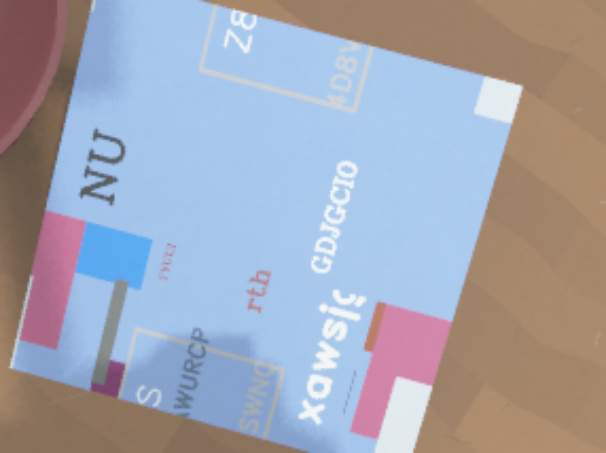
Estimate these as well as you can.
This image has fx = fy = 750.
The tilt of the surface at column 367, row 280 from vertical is 70 degrees.
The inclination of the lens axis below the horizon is 72 degrees.
